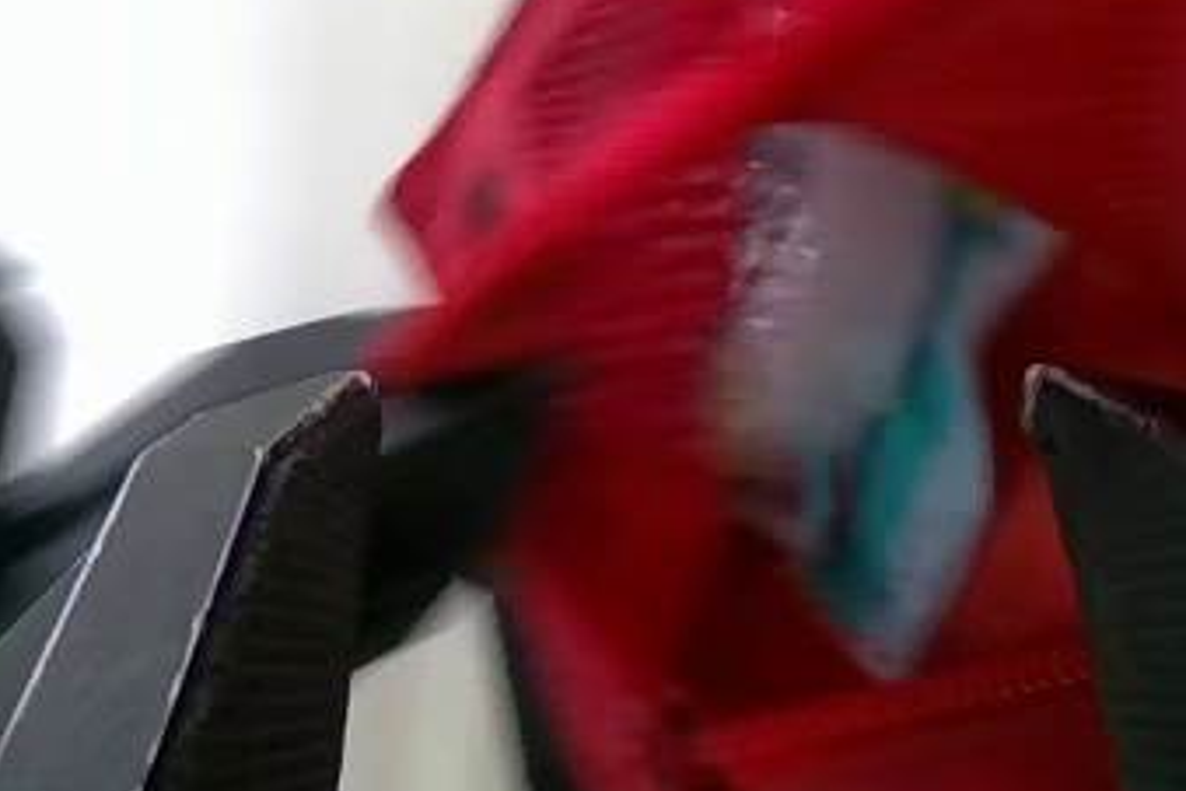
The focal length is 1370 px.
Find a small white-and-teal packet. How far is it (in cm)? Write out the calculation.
Pixel: (883, 383)
Opposite edges: (715, 366), (987, 433)
Span in the image = sqrt((987 - 715)**2 + (433 - 366)**2) = 280 px
Physical span ~ 2.5 cm
Depth = focal length * physical span / span in the image = 1370 * 2.5 / 280 = 12.2 cm
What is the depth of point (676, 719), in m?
0.138
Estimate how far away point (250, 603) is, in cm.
6.8
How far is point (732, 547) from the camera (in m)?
0.133
